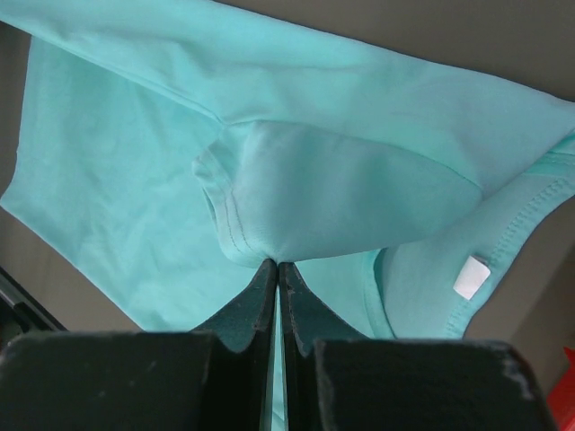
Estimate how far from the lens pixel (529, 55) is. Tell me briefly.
Relative to the camera, pixel (529, 55) sits at a depth of 21.3cm.
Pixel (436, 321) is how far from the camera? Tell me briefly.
Pixel (436, 321) is at a depth of 25.6cm.
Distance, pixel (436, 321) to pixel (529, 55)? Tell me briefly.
Measured in 3D, the distance from pixel (436, 321) to pixel (529, 55) is 18.5cm.
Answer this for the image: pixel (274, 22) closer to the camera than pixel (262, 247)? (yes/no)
No.
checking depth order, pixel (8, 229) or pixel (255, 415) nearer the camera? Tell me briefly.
Comparing pixel (8, 229) with pixel (255, 415), the nearer to the camera is pixel (255, 415).
